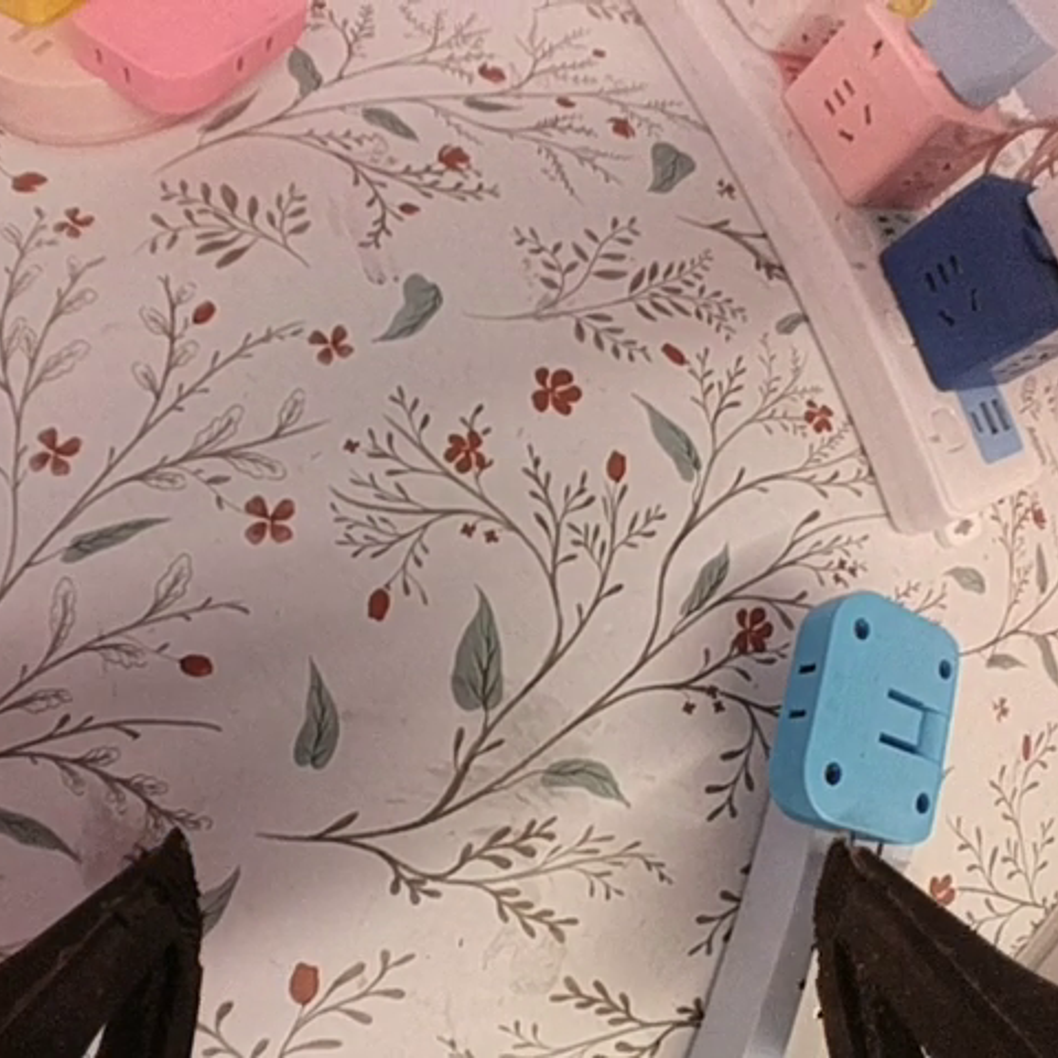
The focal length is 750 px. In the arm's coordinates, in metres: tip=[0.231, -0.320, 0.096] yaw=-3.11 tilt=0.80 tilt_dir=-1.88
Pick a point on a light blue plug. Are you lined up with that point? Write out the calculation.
Light blue plug: pixel (869, 704)
Going straight down, the gripper lands at: (391, 828)
Offset right in the image ≈ 0.115 m
Offset up in the image ≈ 0.028 m
Image right, in the arm's axes = (cos(yaw), sin(yaw)) = (cos(-3.11), sin(-3.11)) = (-1.000, -0.032)
Image up, in the arm's axes = (-sin(yaw), cos(yaw)) = (0.032, -1.000)
Move = offset right × image right + offset up × image up = 0.115 × (-1.000, -0.032) + 0.028 × (0.032, -1.000) = (-0.114, -0.032) m
New position = tip + move = (0.231, -0.320) + (-0.114, -0.032) = (0.117, -0.352) m
Length of the move = √((-0.114)² + (-0.032)²) = 0.118 m
Lined up (within 0.02 m)? 0.118 ≥ 0.02, so no
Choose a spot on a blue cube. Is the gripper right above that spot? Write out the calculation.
Blue cube: pixel (990, 307)
Going straight down, the gripper lands at: (391, 828)
Offset right in the image ≈ 0.178 m
Offset up in the image ≈ 0.152 m
Image right, in the arm's axes = (cos(yaw), sin(yaw)) = (cos(-3.11), sin(-3.11)) = (-1.000, -0.032)
Image up, in the arm's axes = (-sin(yaw), cos(yaw)) = (0.032, -1.000)
Move = offset right × image right + offset up × image up = 0.178 × (-1.000, -0.032) + 0.152 × (0.032, -1.000) = (-0.173, -0.158) m
New position = tip + move = (0.231, -0.320) + (-0.173, -0.158) = (0.058, -0.478) m
Length of the move = √((-0.173)² + (-0.158)²) = 0.234 m
Lined up (within 0.02 m)? 0.234 ≥ 0.02, so no
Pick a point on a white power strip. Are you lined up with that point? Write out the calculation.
White power strip: pixel (946, 452)
Going straight down, the gripper lands at: (391, 828)
Offset right in the image ≈ 0.182 m
Offset up in the image ≈ 0.113 m
Image right, in the arm's axes = (cos(yaw), sin(yaw)) = (cos(-3.11), sin(-3.11)) = (-1.000, -0.032)
Image up, in the arm's axes = (-sin(yaw), cos(yaw)) = (0.032, -1.000)
Move = offset right × image right + offset up × image up = 0.182 × (-1.000, -0.032) + 0.113 × (0.032, -1.000) = (-0.178, -0.119) m
New position = tip + move = (0.231, -0.320) + (-0.178, -0.119) = (0.053, -0.439) m
Length of the move = √((-0.178)² + (-0.119)²) = 0.214 m
Lined up (within 0.02 m)? 0.214 ≥ 0.02, so no
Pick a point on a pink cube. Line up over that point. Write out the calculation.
Pink cube: pixel (873, 104)
Going straight down, the gripper lands at: (391, 828)
Offset right in the image ≈ 0.147 m
Offset up in the image ≈ 0.234 m
Image right, in the arm's axes = (cos(yaw), sin(yaw)) = (cos(-3.11), sin(-3.11)) = (-1.000, -0.032)
Image up, in the arm's axes = (-sin(yaw), cos(yaw)) = (0.032, -1.000)
Move = offset right × image right + offset up × image up = 0.147 × (-1.000, -0.032) + 0.234 × (0.032, -1.000) = (-0.140, -0.239) m
New position = tip + move = (0.231, -0.320) + (-0.140, -0.239) = (0.091, -0.559) m
Length of the move = √((-0.140)² + (-0.239)²) = 0.277 m
Lined up before moving (within 0.02 m)? 0.277 ≥ 0.02, so no
